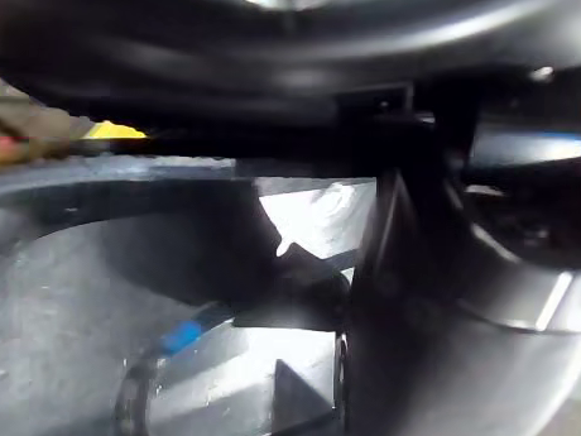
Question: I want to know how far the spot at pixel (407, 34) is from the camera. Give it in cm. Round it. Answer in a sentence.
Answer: The depth of the spot at pixel (407, 34) is 4 cm.

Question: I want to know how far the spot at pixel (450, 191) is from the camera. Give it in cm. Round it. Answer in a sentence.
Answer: The depth of the spot at pixel (450, 191) is 5 cm.

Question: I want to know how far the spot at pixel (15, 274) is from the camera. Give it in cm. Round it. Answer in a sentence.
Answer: The depth of the spot at pixel (15, 274) is 9 cm.

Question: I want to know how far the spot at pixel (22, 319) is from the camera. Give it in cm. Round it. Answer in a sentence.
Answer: The depth of the spot at pixel (22, 319) is 10 cm.

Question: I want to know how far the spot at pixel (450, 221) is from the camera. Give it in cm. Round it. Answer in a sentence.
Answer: The depth of the spot at pixel (450, 221) is 5 cm.

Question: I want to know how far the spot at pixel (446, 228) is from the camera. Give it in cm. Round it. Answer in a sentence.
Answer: The depth of the spot at pixel (446, 228) is 5 cm.

